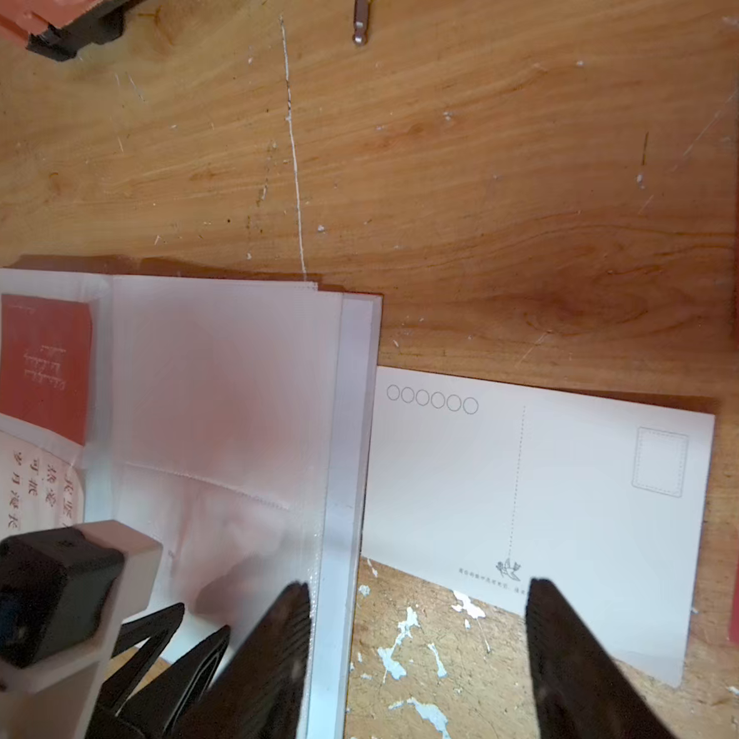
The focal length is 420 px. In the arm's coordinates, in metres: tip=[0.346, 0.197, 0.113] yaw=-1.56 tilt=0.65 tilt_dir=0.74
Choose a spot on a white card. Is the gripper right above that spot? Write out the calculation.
White card: pixel (547, 507)
Where the gripper would land: (524, 496)
Offset right in the picture: about 0.009 m
Offset up in the picture: about -0.003 m
Picture right, in the arm's axes = (cos(yaw), sin(yaw)) = (cos(-1.56), sin(-1.56)) = (0.011, -1.000)
Picture up, in the arm's axes = (-sin(yaw), cos(yaw)) = (1.000, 0.011)
Move = offset right * picture right + offset up * picture up = 0.009 * (0.011, -1.000) + (-0.003) * (1.000, 0.011) = (-0.003, -0.009) m
Goal = tip + move = (0.346, 0.197) + (-0.003, -0.009) = (0.343, 0.188) m
Length of the move = sqrt((-0.003)^2 + (-0.009)^2) = 0.009 m
Lined up (within 0.02 m)? 0.009 < 0.02, so yes
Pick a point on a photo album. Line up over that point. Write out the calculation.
Photo album: pixel (222, 389)
Where the gripper would land: (524, 496)
Offset right in the picture: about -0.183 m
Offset up in the picture: about 0.038 m
Picture right, in the arm's axes = (cos(yaw), sin(yaw)) = (cos(-1.56), sin(-1.56)) = (0.011, -1.000)
Picture up, in the arm's axes = (-sin(yaw), cos(yaw)) = (1.000, 0.011)
Move = offset right * picture right + offset up * picture up = -0.183 * (0.011, -1.000) + 0.038 * (1.000, 0.011) = (0.036, 0.183) m
Goal = tip + move = (0.346, 0.197) + (0.036, 0.183) = (0.382, 0.380) m
Length of the move = sqrt(0.036^2 + 0.183^2) = 0.187 m
Already lined up (within 0.02 m)? 0.187 >= 0.02, so no
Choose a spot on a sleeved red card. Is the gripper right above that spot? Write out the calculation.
Sleeved red card: pixel (44, 363)
Where the gripper would land: (524, 496)
Offset right in the picture: about -0.363 m
Offset up in the picture: about 0.052 m
Picture right, in the arm's axes = (cos(yaw), sin(yaw)) = (cos(-1.56), sin(-1.56)) = (0.011, -1.000)
Picture up, in the arm's axes = (-sin(yaw), cos(yaw)) = (1.000, 0.011)
Move = offset right * picture right + offset up * picture up = -0.363 * (0.011, -1.000) + 0.052 * (1.000, 0.011) = (0.048, 0.364) m
Goal = tip + move = (0.346, 0.197) + (0.048, 0.364) = (0.394, 0.561) m
Length of the move = sqrt(0.048^2 + 0.364^2) = 0.367 m
Lined up (within 0.02 m)? 0.367 >= 0.02, so no
